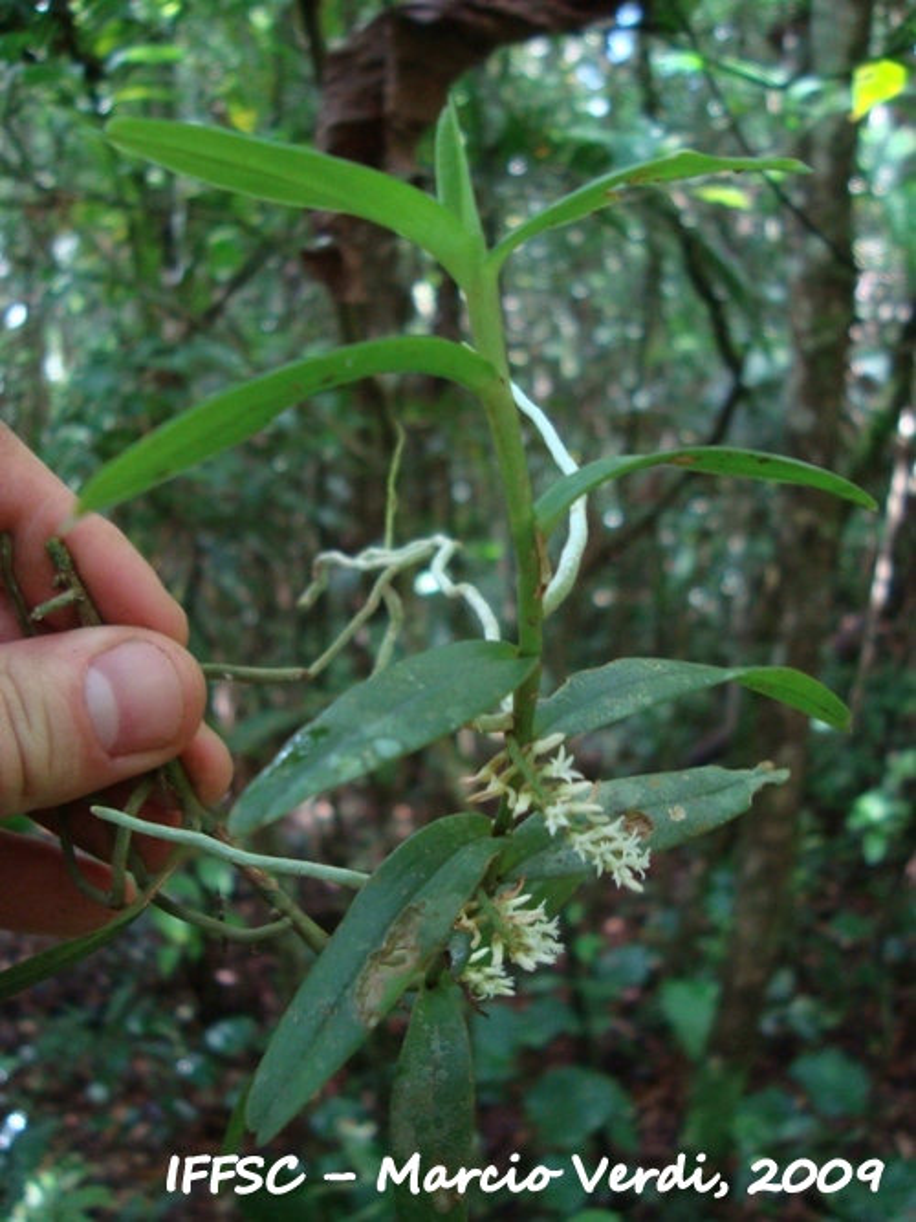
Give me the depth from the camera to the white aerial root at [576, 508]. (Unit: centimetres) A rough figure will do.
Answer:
28
